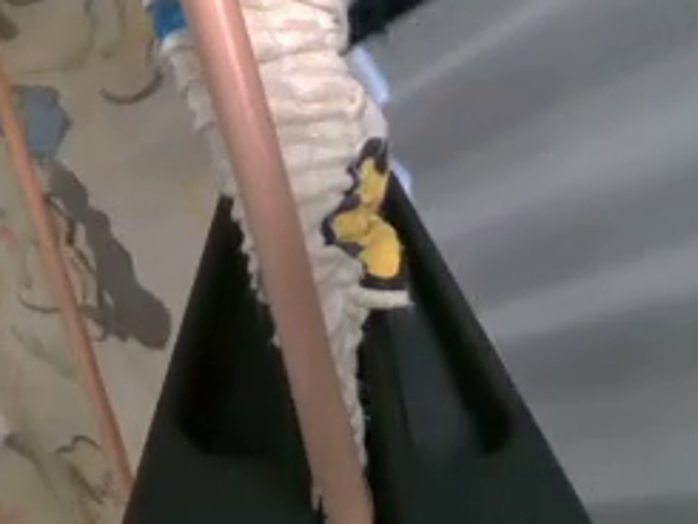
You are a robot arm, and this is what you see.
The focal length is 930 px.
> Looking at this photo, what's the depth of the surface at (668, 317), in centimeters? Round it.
121 centimeters
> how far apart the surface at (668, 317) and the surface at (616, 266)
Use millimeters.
104 millimeters
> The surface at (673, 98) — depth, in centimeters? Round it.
121 centimeters
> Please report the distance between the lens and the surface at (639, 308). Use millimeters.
1243 millimeters
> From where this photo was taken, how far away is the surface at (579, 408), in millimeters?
1320 millimeters
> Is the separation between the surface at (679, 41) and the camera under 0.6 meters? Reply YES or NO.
NO
